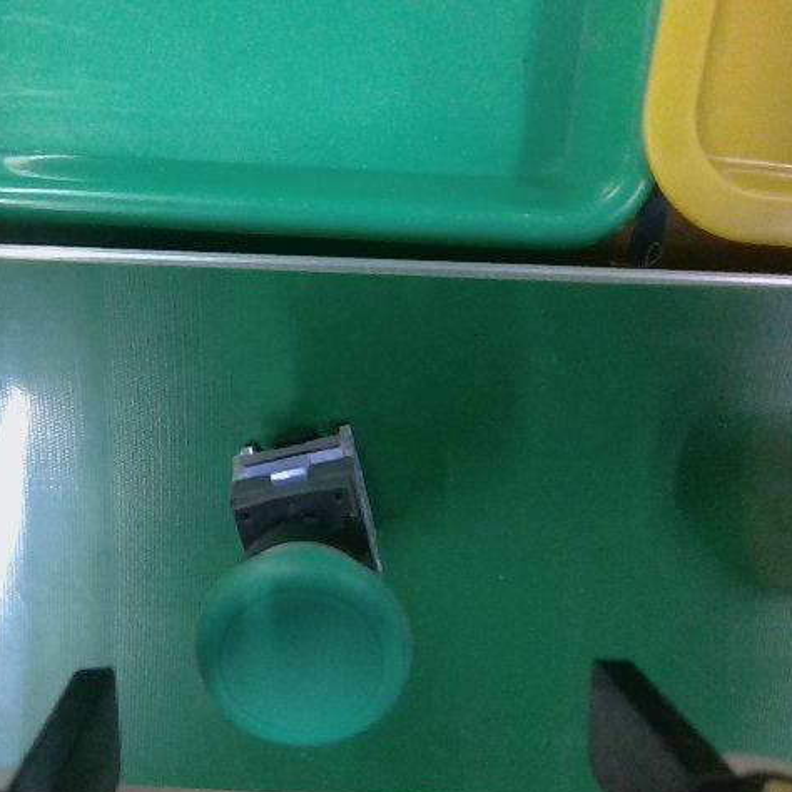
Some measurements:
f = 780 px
The real-world width of the green button @ x=304, y=634 is close to 4.0 centimeters.
